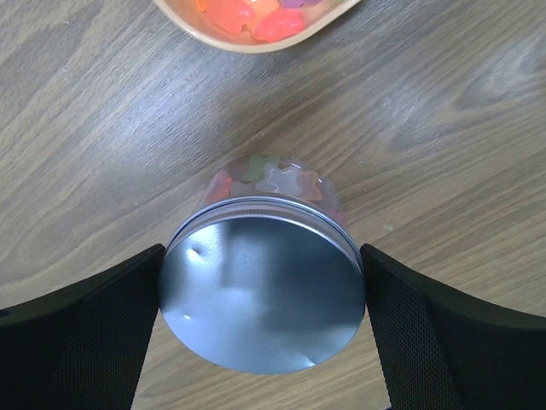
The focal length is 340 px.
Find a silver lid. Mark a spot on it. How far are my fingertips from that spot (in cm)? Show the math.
Where the fingertips would meet: pixel (260, 251), depth ≈ 14.9 cm
Silver lid: pixel (262, 285), depth ≈ 11.7 cm
Ahead = object depth - fingertip depth = 11.7 - 14.9 = -3.2 cm
Right of the fingertips ≈ 0.2 cm
Down from the fingertips ≈ 0.8 cm
Total distance = sqrt(ahead^2 + right^2 + down^2) = sqrt((-3.2)^2 + 0.2^2 + 0.8^2) = 3.3 cm
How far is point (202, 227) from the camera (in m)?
0.11
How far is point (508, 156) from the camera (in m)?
0.17
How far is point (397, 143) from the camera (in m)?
0.17
